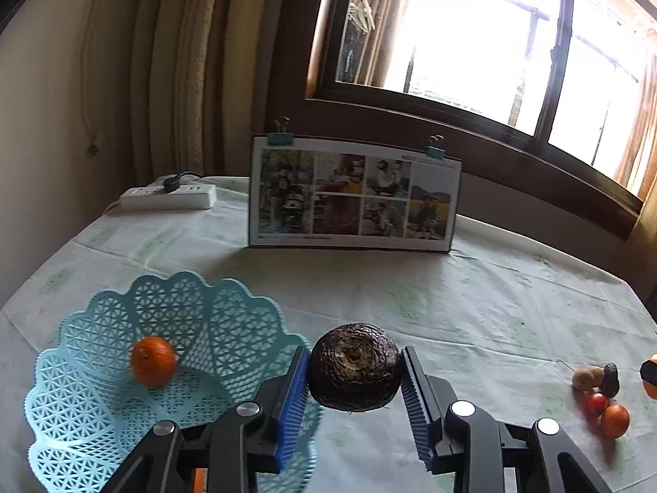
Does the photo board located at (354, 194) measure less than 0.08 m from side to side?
Nope
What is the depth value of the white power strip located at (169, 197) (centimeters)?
The depth is 39.8 cm.
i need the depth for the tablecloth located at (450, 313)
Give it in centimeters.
Roughly 31.5 cm.
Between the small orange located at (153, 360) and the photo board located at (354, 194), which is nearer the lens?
Closer: the small orange
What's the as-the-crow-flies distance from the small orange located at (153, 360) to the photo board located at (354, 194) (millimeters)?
Estimated: 300 mm.
